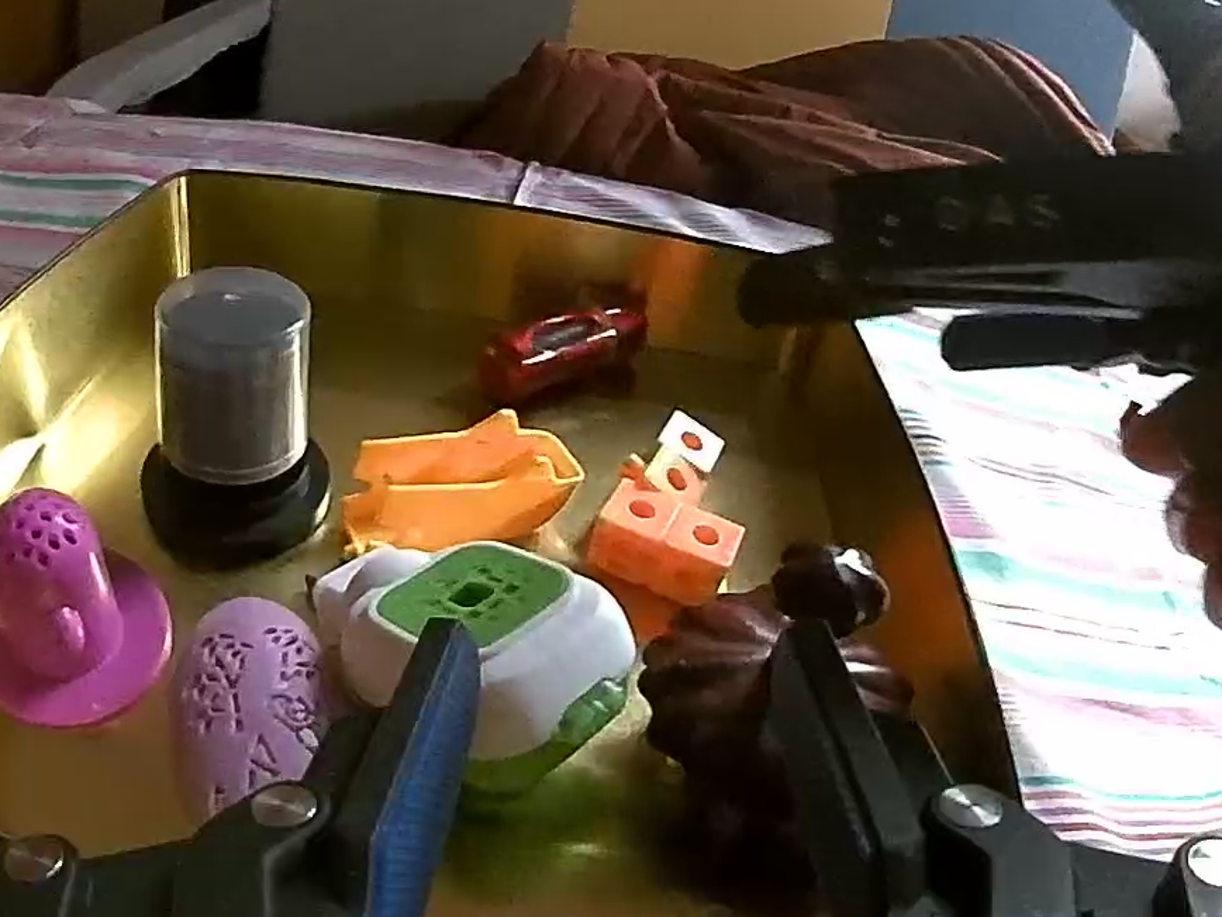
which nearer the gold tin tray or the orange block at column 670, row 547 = the orange block
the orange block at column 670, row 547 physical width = 27 millimeters
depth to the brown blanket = 540 millimeters
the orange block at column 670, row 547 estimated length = 40 millimeters
